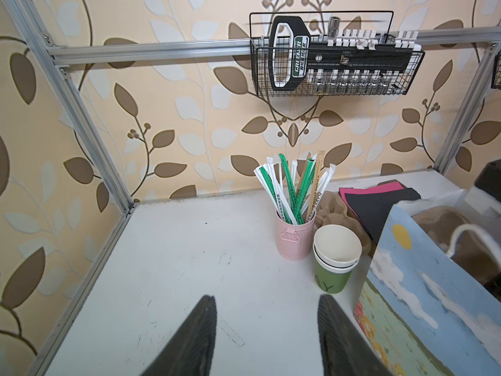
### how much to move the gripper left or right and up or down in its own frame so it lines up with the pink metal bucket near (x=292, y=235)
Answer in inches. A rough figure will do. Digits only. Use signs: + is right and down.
2, 8

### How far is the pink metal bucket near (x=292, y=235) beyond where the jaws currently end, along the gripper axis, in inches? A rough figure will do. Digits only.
12

